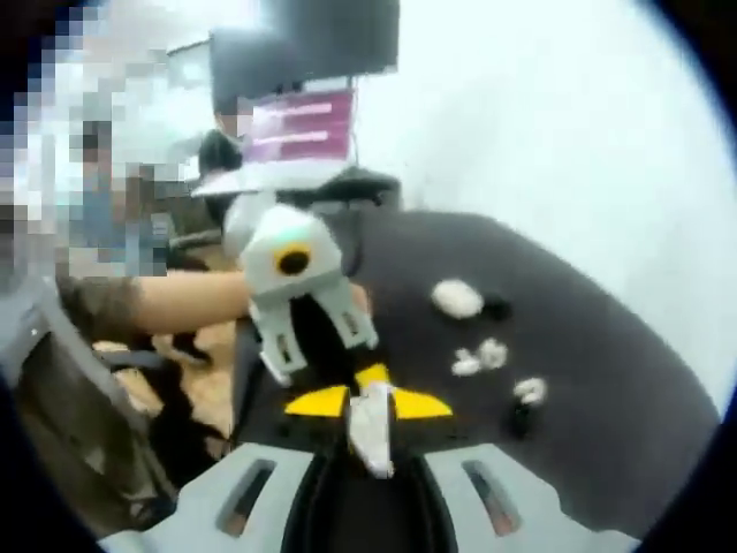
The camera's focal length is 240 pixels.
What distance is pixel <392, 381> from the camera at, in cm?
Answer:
20.1 centimeters
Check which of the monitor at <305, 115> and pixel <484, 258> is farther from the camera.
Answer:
the monitor at <305, 115>
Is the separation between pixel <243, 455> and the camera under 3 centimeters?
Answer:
nope
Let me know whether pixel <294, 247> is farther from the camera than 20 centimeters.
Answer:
nope
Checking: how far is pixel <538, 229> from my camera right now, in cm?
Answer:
57.2 centimeters
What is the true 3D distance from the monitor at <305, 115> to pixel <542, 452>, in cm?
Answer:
82.4 centimeters
